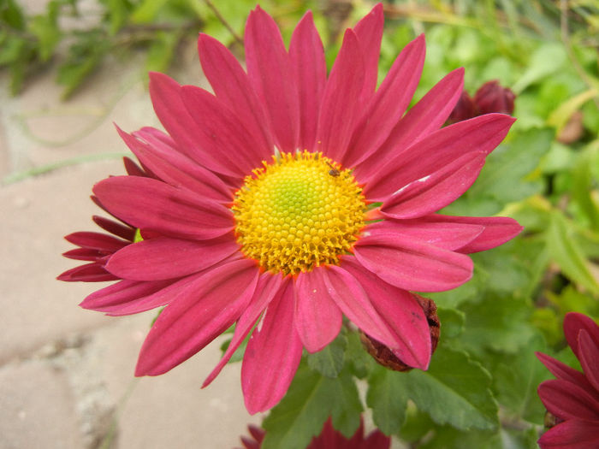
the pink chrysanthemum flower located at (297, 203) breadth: 6.7 centimeters
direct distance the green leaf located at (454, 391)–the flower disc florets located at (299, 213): 3.6 centimeters
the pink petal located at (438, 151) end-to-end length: 2.3 centimeters
